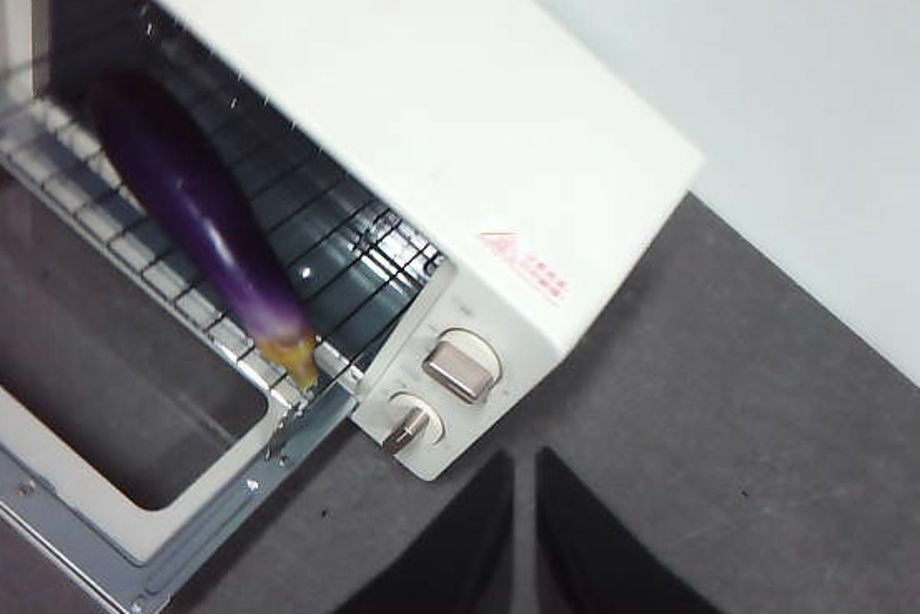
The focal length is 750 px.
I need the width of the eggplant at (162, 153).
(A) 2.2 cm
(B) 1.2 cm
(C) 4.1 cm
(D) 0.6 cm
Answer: C
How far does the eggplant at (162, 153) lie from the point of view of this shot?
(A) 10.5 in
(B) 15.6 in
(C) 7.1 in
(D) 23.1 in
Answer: B
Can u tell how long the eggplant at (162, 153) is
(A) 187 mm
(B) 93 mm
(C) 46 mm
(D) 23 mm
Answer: A
